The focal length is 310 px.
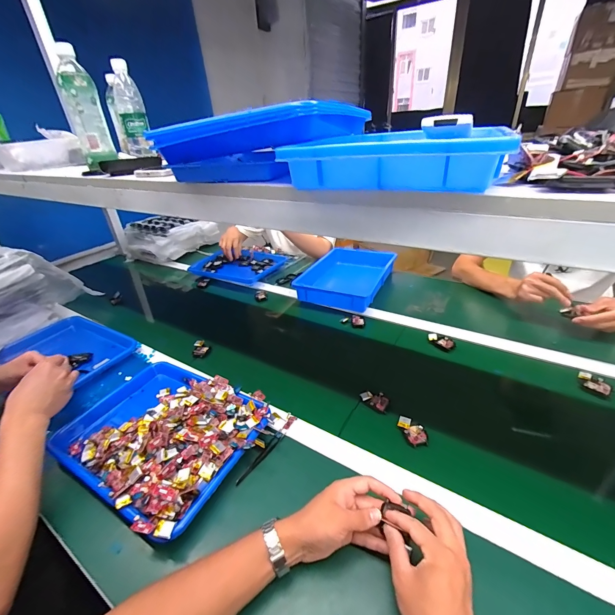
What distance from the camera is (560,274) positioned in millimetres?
957

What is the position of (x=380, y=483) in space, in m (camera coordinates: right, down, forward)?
(0.093, 0.224, 0.399)

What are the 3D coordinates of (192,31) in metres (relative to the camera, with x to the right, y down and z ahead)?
(-0.735, -1.764, 2.007)

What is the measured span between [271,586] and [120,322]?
38.48 inches

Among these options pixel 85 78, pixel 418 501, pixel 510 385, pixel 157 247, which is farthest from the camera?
pixel 157 247

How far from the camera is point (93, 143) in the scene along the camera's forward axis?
63.0cm

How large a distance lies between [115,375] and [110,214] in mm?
812

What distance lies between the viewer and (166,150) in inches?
16.17

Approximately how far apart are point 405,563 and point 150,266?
52.81 inches

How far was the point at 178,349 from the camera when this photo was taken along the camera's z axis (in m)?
1.21

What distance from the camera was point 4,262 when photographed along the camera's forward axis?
775mm

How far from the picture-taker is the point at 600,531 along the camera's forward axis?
40.4 centimetres

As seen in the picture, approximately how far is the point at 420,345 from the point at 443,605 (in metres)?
0.51

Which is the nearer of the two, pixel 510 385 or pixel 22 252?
pixel 22 252

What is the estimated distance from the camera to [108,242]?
190.4 cm

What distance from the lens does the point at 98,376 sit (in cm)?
71.3

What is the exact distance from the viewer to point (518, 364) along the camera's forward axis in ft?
2.27

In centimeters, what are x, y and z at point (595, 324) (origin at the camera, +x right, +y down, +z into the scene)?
(63.7, 3.7, 69.4)

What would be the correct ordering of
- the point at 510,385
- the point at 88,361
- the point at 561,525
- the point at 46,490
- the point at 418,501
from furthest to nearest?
the point at 510,385, the point at 88,361, the point at 46,490, the point at 561,525, the point at 418,501

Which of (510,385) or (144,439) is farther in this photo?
(510,385)

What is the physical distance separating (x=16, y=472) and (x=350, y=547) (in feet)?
1.53

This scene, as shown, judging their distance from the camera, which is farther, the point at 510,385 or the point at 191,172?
the point at 510,385

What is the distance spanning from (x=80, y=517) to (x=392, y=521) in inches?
17.40
